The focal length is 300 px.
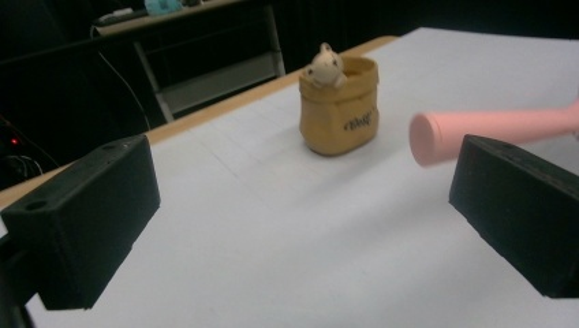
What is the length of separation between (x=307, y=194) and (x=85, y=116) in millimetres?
1540

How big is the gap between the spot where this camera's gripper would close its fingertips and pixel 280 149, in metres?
0.230

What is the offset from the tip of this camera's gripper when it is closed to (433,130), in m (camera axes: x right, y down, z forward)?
(0.076, -0.014, 0.057)

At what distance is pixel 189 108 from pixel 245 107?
136.5 centimetres

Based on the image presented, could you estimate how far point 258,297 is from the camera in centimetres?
19.3

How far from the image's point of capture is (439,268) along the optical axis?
0.621 feet

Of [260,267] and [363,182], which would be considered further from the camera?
[363,182]

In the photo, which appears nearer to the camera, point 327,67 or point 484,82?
point 327,67

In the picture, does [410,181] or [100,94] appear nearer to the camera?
[410,181]

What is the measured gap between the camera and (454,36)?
55.1 centimetres

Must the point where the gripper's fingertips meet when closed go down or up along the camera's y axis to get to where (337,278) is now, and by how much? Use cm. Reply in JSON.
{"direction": "down", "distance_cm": 8.0}

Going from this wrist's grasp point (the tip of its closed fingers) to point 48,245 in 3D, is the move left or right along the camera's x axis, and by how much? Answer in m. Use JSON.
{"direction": "left", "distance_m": 0.049}

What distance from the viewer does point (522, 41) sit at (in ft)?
1.554

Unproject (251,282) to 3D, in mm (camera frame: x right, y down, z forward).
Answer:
(-26, 81, 203)

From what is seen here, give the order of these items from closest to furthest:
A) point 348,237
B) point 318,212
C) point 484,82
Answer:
1. point 348,237
2. point 318,212
3. point 484,82

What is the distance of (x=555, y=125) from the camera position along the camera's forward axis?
17.9 centimetres

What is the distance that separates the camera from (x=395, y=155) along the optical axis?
294 millimetres

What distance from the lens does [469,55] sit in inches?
18.25

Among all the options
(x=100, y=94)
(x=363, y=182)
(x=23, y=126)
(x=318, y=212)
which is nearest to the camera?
(x=318, y=212)

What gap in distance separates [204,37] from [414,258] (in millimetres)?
1702

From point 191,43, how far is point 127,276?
1.627 meters

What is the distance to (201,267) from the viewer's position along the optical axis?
220mm

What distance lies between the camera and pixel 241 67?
1753mm

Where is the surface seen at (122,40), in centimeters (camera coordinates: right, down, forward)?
(-55.3, -40.9, 96.9)

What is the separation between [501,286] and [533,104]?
0.250 metres

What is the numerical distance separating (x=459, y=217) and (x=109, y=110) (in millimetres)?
1585

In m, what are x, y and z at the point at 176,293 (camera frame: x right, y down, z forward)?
(-0.079, 0.089, 0.205)
